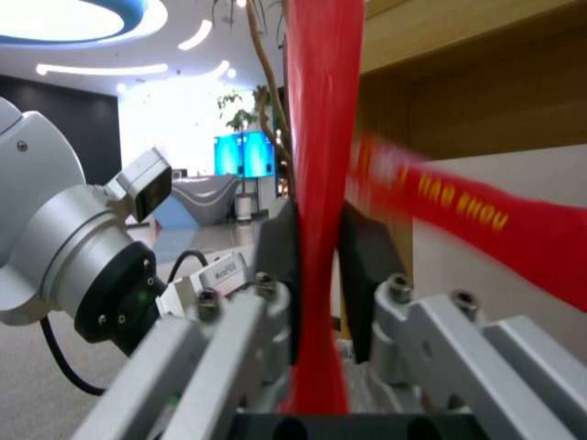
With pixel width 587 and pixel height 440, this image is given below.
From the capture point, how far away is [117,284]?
0.20m

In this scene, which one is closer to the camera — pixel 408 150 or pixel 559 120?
pixel 559 120

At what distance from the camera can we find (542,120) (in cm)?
69.2

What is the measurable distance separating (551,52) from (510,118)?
0.405 ft

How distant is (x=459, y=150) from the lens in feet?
2.65

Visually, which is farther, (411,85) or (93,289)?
(411,85)

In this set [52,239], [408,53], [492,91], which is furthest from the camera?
[492,91]

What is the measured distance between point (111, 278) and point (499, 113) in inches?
34.29

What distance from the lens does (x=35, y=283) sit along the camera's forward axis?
0.19 metres

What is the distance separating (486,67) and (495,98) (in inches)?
2.53

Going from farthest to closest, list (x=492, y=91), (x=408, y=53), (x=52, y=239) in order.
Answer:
(x=492, y=91) > (x=408, y=53) > (x=52, y=239)

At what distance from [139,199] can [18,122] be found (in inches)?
3.30

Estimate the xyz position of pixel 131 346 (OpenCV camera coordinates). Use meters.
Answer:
(-0.116, 0.069, 0.212)

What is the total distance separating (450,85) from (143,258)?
0.85 m

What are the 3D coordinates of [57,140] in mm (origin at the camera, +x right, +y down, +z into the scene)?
(-178, -43, 221)

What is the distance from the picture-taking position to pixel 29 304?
195 mm

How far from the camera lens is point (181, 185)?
5616mm

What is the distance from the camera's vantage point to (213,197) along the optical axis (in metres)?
5.64

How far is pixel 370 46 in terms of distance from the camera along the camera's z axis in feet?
1.91

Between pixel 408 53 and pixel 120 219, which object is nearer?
pixel 120 219

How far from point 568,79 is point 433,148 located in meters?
0.30

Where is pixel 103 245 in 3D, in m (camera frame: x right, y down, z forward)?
(-0.135, 0.014, 0.209)

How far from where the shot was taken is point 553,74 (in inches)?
26.42
